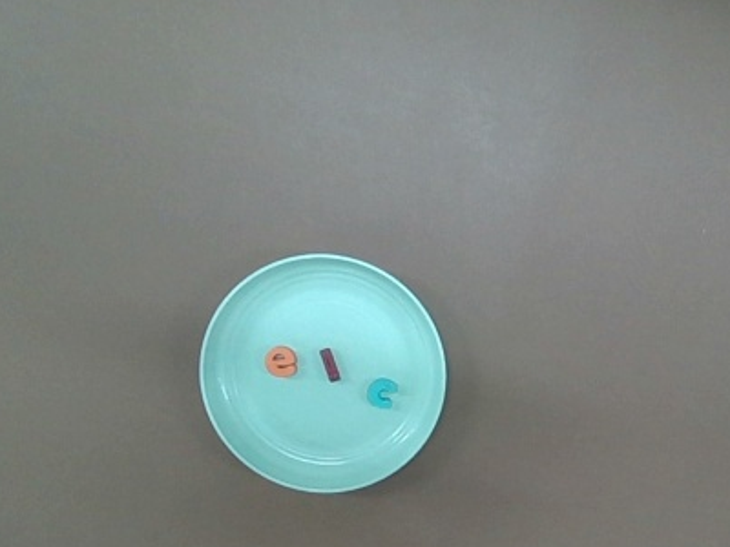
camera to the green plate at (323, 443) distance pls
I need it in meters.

Around 0.598 meters.

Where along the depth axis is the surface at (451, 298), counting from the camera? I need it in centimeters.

Its depth is about 58.8 centimeters.

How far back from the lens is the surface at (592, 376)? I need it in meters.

Looks like 0.583 meters.

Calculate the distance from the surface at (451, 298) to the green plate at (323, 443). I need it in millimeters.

164 millimeters

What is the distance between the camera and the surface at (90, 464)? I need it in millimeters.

About 624 millimeters.

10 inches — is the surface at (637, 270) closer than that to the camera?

no

